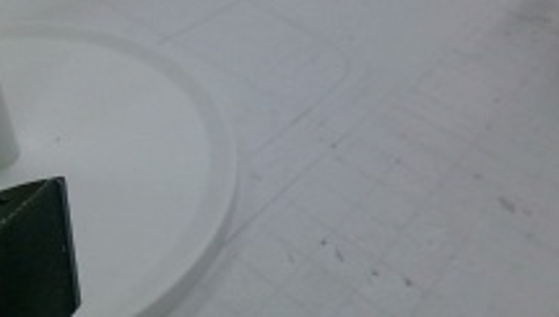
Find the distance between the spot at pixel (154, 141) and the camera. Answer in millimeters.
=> Its depth is about 261 millimeters.
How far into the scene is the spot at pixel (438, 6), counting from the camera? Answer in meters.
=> Somewhere near 0.408 meters.
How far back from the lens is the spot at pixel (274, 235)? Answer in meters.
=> I'd estimate 0.242 meters.
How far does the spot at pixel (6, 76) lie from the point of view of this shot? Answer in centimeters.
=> Roughly 28.1 centimeters from the viewpoint.
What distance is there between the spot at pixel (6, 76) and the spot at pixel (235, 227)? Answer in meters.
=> Around 0.141 meters, point to point.
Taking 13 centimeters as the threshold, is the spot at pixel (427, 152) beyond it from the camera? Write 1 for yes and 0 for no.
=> 1
